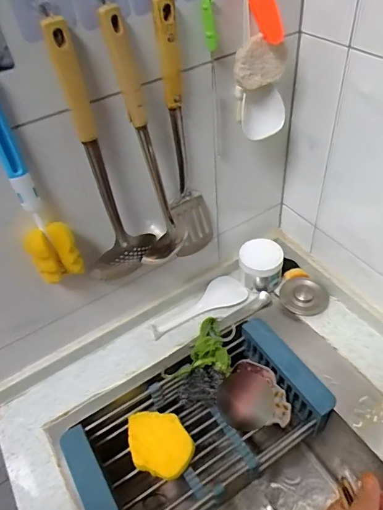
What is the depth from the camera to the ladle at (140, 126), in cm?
49.8
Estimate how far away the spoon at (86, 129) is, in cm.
48.4
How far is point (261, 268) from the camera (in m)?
0.71
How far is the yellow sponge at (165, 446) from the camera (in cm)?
63.7
